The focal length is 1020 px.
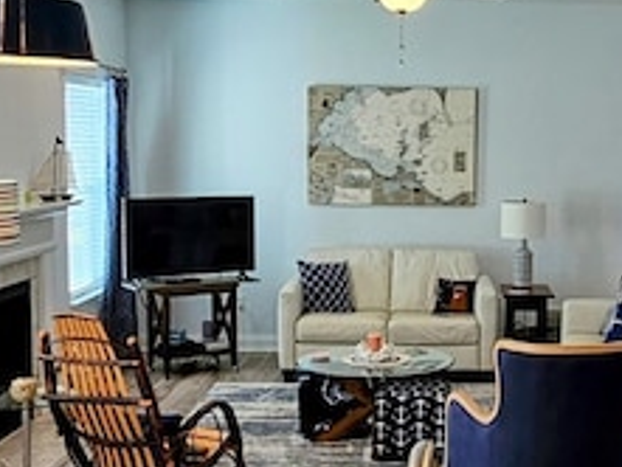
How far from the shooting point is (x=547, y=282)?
25.6 feet

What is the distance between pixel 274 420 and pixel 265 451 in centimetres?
57

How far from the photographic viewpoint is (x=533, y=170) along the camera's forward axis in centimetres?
771

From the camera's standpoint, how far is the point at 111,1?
767 cm

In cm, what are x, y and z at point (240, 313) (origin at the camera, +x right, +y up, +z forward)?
(-52, -62, 813)

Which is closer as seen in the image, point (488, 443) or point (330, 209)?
point (488, 443)

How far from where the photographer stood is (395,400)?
5206mm

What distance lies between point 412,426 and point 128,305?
3123 millimetres

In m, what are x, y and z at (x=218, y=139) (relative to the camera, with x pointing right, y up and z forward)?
(-0.69, 0.73, 8.02)

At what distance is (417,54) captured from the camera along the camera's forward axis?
7716 mm

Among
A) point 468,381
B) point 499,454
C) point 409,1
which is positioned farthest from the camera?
point 468,381

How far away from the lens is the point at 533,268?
768cm

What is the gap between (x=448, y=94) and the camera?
768 centimetres

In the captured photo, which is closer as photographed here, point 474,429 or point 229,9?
point 474,429

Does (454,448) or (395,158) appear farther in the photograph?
(395,158)

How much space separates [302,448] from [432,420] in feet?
2.49

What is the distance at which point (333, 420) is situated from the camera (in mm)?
5785

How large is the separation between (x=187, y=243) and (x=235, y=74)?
4.62ft

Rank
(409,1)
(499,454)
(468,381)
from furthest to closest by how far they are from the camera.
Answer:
(468,381)
(409,1)
(499,454)

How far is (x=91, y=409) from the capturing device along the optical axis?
4.25 m

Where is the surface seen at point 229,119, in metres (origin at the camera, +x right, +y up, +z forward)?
(-0.60, 0.88, 7.99)

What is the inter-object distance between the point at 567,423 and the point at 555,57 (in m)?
4.74

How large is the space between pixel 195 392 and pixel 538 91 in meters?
3.36
